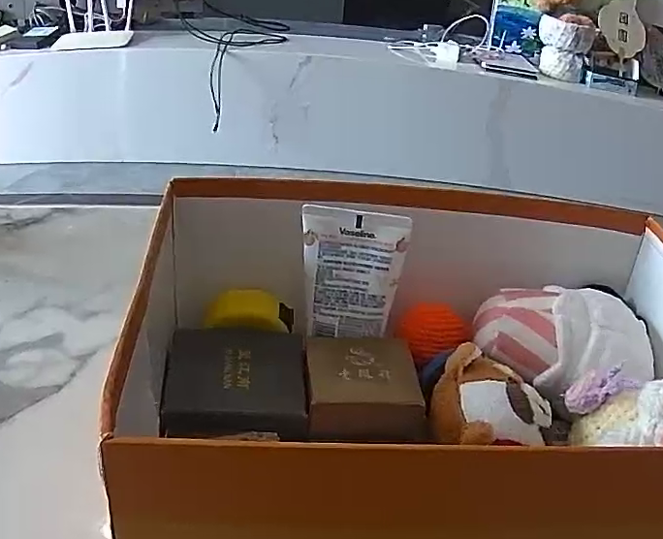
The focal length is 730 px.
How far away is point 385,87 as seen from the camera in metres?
1.757

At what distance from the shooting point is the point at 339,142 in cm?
182.2

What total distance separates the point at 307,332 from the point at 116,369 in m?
0.179

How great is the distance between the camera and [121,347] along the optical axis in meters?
0.270

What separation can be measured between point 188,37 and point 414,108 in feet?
1.971

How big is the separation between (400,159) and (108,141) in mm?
746

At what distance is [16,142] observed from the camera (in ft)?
5.868

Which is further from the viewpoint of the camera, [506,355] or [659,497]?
[506,355]

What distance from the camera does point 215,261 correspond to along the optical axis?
16.86 inches

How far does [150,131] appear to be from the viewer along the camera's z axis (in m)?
1.796

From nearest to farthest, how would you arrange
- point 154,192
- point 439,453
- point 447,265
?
point 439,453 < point 447,265 < point 154,192

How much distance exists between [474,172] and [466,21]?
45.5cm

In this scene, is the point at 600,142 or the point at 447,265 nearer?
the point at 447,265

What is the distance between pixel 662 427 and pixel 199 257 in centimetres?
27.2

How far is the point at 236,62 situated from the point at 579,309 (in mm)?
1465

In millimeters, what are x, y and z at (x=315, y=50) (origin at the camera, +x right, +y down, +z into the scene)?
(-35, -549, 1757)

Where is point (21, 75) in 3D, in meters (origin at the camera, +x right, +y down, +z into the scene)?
(-0.771, -0.529, 1.700)

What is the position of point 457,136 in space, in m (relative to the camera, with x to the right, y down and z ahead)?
(0.317, -0.347, 1.819)

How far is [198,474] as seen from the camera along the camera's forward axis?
0.231 metres

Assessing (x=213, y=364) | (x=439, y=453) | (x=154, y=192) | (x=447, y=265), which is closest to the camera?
(x=439, y=453)

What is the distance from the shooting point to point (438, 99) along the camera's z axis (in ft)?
5.811

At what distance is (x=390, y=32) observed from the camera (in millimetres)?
1994

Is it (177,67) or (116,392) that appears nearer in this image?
(116,392)
